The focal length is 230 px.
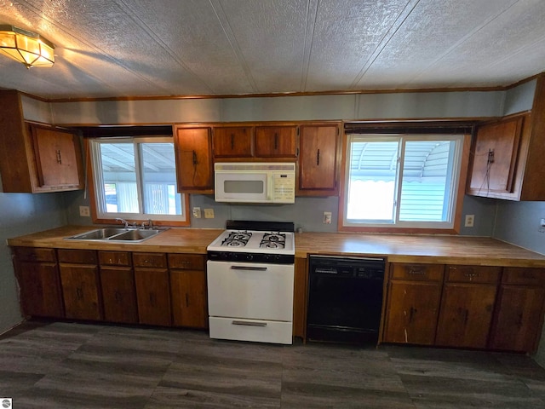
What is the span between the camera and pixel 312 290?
2010mm

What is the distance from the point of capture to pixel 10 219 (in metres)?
2.24

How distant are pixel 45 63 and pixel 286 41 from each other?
151cm

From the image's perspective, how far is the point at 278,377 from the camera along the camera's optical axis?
1.78m

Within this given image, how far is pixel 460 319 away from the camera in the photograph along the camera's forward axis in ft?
6.47

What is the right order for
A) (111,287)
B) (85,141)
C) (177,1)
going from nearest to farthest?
(177,1) < (111,287) < (85,141)

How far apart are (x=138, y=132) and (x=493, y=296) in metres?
3.80

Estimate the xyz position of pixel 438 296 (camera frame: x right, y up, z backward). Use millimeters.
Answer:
(1426, -796, -1958)

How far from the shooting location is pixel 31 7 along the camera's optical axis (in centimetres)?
106

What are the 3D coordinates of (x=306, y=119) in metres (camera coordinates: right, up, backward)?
(0.33, 0.83, -2.22)

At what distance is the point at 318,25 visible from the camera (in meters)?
1.18

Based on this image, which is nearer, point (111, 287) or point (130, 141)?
point (111, 287)

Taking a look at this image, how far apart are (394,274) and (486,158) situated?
140 centimetres

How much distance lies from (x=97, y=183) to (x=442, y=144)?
3.97 meters

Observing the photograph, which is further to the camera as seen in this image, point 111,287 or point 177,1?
point 111,287

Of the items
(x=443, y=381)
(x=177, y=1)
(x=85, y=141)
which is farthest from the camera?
(x=85, y=141)

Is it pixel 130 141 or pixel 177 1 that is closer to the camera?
pixel 177 1

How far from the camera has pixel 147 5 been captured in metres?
1.04

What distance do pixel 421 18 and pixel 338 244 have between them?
1.67 m

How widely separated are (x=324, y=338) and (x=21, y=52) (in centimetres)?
290

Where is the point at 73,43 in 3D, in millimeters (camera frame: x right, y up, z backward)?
(-1190, 965, -1360)

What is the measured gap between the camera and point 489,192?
2.07 m

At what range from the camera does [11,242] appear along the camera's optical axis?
222cm
